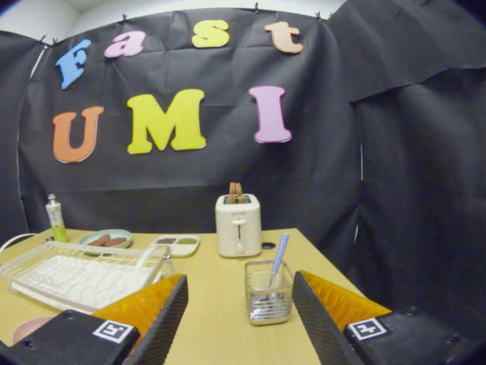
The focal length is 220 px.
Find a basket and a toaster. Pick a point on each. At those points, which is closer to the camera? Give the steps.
Basket: at (74, 276), depth ≈ 36.8 cm
Toaster: at (238, 215), depth ≈ 56.4 cm
Depths: 36.8 < 56.4
Closer to the camera: basket
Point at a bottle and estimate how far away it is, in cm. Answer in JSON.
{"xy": [62, 234], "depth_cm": 57.8}
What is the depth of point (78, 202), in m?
0.81
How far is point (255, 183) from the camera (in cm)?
93.0
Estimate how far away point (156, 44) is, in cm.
77.4
